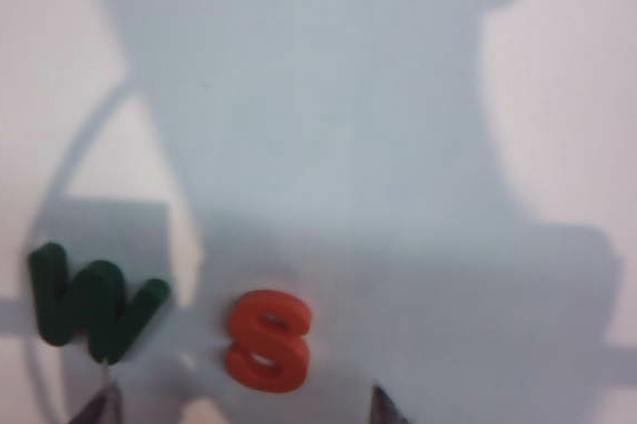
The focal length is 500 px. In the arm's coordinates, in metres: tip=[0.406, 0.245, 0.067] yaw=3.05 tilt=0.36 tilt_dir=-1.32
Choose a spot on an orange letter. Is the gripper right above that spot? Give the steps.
Orange letter: at (268, 323)
Spot straight below the gripper: (266, 337)
Error right in the picture ≈ 0.001 m
Error up in the picture ≈ 0.002 m
Picture right, in the arm's axes = (cos(yaw), sin(yaw)) = (cos(3.05), sin(3.05)) = (-0.996, 0.091)
Picture up, in the arm's axes = (-sin(yaw), cos(yaw)) = (-0.091, -0.996)
Move = error right × picture right + error up × picture up = 0.001 × (-0.996, 0.091) + 0.002 × (-0.091, -0.996) = (-0.001, -0.002) m
New position = tip + move = (0.406, 0.245) + (-0.001, -0.002) = (0.405, 0.243) m
Length of the move = √((-0.001)² + (-0.002)²) = 0.002 m
Lined up (within 0.02 m)? 0.002 < 0.02, so yes
